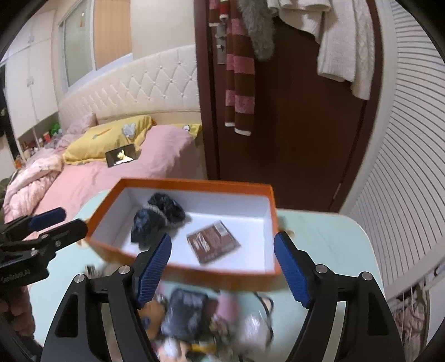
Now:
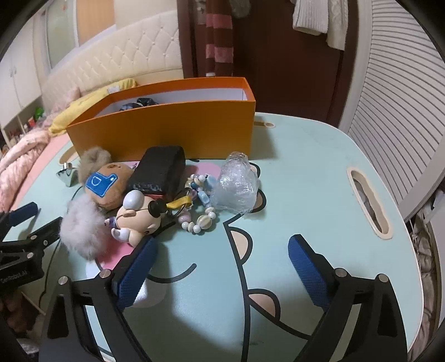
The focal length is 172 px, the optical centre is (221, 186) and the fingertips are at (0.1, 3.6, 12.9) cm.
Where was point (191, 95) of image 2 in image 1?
[211, 199]
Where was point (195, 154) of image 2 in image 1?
[215, 283]
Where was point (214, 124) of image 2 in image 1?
[238, 277]
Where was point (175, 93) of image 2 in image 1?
[194, 194]
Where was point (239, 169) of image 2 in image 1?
[255, 327]
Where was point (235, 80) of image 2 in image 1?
[260, 188]
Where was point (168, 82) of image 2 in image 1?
[187, 182]
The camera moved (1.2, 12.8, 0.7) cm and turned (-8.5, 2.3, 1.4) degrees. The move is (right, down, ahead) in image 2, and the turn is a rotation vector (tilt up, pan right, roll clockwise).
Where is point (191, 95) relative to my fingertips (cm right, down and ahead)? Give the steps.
Match in image 1: (211, 199)
Lens distortion: too large to triangulate
Depth ~ 24.2 cm
Right of the camera ~ -4.8 cm
Down from the camera ~ -14.5 cm
From the fingertips = (right, down, depth) - fingertips = (-4.8, -14.5, 24.2) - (0.1, 3.6, 12.9) = (-4.9, -18.1, 11.3) cm
Is that point where the fingertips would close? no
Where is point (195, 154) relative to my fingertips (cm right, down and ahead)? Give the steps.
Match in image 1: (215, 283)
Lens distortion: too large to triangulate
Depth ~ 18.3 cm
Right of the camera ~ -2.9 cm
Down from the camera ~ -3.6 cm
From the fingertips = (right, down, depth) - fingertips = (-2.9, -3.6, 18.3) - (0.1, 3.6, 12.9) = (-3.0, -7.2, 5.4) cm
Is that point where the fingertips would close? no
